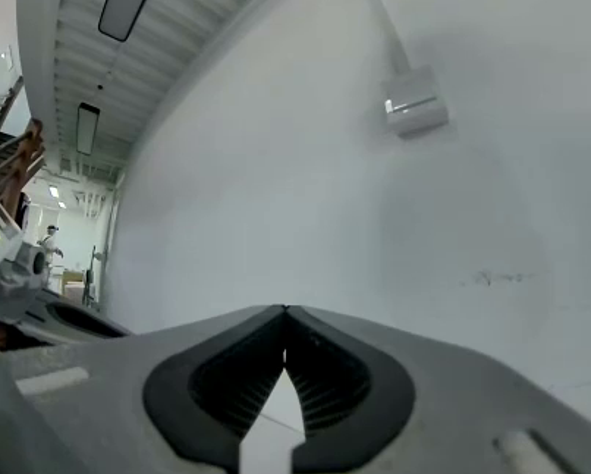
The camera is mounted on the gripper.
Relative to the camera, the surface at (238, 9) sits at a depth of 85 cm.
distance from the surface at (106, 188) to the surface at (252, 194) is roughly 437 cm
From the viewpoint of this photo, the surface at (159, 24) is 90 cm away.
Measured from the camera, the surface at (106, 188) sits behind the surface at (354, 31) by 288 cm.
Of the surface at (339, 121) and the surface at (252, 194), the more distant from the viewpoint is the surface at (252, 194).
